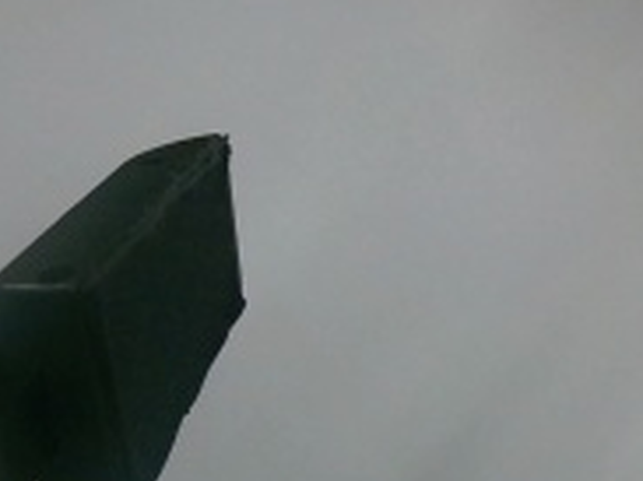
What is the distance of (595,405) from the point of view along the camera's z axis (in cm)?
22.5

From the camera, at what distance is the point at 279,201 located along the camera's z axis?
278mm

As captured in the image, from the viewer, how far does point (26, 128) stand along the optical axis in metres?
0.302

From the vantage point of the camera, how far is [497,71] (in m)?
0.321

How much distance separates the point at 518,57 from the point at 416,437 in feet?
0.604

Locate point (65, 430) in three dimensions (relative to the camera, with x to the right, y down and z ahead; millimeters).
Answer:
(-24, 18, 79)

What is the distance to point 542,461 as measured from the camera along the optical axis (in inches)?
8.47

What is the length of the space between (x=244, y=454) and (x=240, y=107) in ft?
0.466

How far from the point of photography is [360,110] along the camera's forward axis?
307 mm

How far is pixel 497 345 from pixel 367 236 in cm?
6.0

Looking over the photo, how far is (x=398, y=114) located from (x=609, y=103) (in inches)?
3.59

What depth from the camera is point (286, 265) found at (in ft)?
0.855

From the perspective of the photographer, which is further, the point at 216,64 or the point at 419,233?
the point at 216,64

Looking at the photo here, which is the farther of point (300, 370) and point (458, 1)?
point (458, 1)

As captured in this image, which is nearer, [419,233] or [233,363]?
[233,363]

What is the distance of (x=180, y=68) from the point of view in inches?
12.72

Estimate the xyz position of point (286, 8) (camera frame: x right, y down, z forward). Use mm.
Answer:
(-15, -104, 348)

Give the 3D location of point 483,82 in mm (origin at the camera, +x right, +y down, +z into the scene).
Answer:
(69, -67, 317)

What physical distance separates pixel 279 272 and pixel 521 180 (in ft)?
0.321

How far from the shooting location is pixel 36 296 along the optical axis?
74mm

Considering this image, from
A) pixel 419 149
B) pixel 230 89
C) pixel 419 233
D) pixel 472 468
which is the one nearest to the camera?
pixel 472 468

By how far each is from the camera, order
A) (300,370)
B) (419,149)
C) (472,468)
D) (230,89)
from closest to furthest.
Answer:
(472,468) → (300,370) → (419,149) → (230,89)

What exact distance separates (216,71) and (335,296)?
0.394ft
